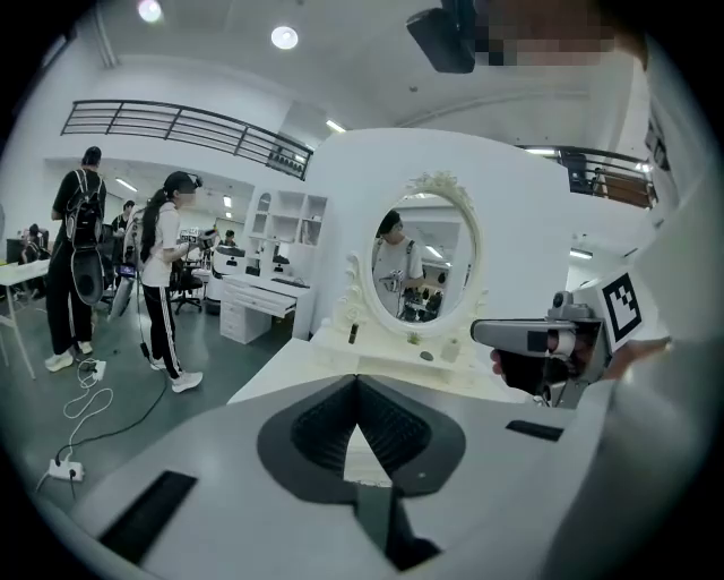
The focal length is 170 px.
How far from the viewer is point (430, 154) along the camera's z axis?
3.956ft

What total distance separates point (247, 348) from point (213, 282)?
1358 millimetres

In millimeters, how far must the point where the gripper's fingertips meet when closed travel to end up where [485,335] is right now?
134

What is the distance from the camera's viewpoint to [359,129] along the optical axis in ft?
6.884

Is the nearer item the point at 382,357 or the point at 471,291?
the point at 382,357

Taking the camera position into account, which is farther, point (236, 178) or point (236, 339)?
point (236, 178)

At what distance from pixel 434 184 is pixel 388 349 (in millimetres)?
697

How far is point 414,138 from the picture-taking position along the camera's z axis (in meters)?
1.350

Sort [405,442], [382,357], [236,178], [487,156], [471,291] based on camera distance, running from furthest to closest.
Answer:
[236,178] > [487,156] > [471,291] > [382,357] > [405,442]

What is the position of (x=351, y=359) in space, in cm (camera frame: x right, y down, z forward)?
(-3.2, 25.1, 58.6)

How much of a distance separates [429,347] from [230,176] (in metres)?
4.101

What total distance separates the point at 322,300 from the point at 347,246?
719 millimetres

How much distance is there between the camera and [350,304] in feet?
2.240

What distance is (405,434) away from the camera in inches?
2.42

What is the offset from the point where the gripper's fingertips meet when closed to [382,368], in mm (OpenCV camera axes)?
(83, 265, 539)

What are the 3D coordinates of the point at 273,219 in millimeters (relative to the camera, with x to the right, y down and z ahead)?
(-1127, -913, 1994)

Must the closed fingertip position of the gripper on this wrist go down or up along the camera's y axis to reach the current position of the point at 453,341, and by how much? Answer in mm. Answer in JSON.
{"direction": "down", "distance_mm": 158}

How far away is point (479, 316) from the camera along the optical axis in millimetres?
681

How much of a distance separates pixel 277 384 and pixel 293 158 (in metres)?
4.642

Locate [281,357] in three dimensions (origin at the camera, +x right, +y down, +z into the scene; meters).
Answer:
(-0.291, 0.250, 0.574)

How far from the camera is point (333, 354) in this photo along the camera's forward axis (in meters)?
0.578

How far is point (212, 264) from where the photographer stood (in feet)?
7.237

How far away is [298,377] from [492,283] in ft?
3.400

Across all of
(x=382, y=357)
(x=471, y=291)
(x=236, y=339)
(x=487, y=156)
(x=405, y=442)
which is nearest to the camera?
(x=405, y=442)

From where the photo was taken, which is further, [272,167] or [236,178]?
[272,167]

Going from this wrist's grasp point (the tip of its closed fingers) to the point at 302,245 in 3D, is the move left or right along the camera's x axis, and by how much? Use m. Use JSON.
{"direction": "left", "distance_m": 0.719}

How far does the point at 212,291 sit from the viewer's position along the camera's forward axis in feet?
7.332
